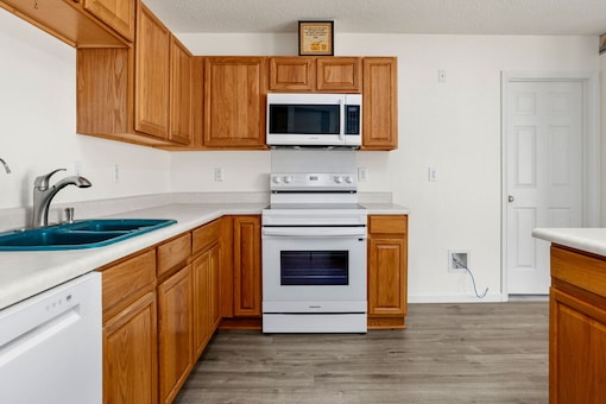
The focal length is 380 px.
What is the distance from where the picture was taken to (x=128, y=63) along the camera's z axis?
2037mm

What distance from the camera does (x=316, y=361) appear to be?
2313mm

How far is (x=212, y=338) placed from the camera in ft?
8.86

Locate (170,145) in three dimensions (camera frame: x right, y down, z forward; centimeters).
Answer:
(-102, -44, 299)

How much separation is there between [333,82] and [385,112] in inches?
18.7

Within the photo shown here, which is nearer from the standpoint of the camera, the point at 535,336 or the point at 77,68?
the point at 77,68

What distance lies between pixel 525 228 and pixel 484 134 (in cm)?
93

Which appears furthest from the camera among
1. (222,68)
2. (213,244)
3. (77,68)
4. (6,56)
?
(222,68)

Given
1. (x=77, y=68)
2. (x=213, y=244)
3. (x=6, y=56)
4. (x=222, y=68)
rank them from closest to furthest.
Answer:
(x=6, y=56), (x=77, y=68), (x=213, y=244), (x=222, y=68)

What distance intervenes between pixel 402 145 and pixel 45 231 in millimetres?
2629

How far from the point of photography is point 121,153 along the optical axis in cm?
261

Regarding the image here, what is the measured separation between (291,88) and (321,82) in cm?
24

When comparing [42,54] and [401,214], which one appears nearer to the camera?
[42,54]

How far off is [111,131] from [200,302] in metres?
1.07

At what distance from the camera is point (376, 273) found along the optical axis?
9.02ft

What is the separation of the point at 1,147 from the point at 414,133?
9.20ft

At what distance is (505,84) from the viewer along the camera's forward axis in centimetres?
323

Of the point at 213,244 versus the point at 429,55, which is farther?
the point at 429,55

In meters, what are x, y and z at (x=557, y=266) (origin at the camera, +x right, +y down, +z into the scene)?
(1.02, 0.26, 1.47)

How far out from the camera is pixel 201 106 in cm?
304

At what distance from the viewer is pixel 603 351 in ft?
4.02

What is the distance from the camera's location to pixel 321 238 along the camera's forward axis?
269 centimetres

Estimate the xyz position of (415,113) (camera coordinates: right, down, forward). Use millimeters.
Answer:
(999, -787, 3286)
